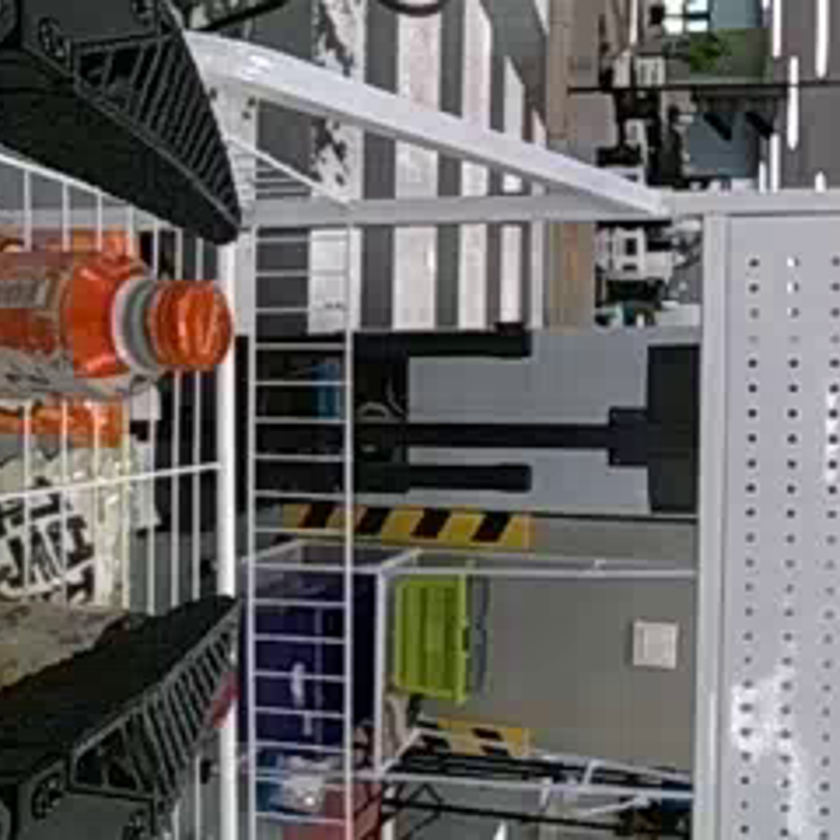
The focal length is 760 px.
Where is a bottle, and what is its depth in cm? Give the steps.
Pixel: (33, 323)
Endpoints: (60, 253), (70, 396)
Size in the image = √((70 − 60)² + (396 − 253)²) = 143 px
Actual size ≈ 5.8 cm
Distance from the camera = focal length × actual size ÷ size in the image = 760 × 5.8 ÷ 143 = 30.8 cm
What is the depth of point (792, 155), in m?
6.912
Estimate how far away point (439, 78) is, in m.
3.604
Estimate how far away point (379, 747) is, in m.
1.880
